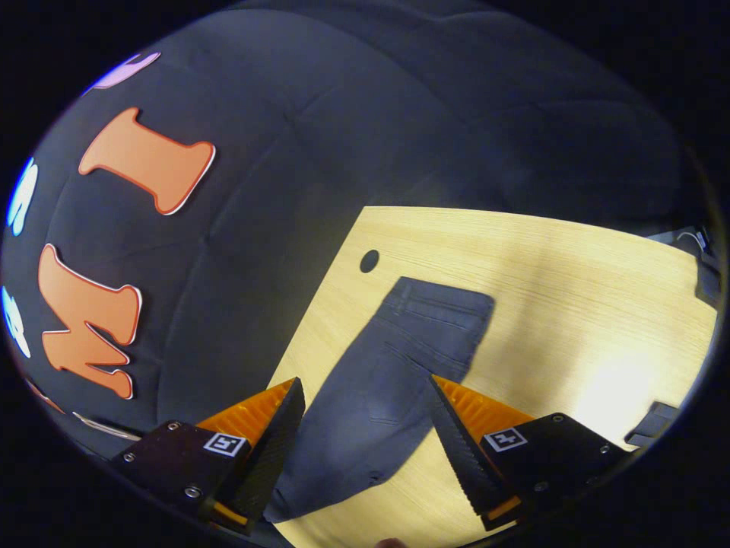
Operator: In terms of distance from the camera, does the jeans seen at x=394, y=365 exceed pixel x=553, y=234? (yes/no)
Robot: Yes.
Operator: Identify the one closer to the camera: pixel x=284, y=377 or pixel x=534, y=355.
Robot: Pixel x=534, y=355 is closest.
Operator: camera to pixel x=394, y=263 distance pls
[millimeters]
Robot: About 456 mm from the camera.
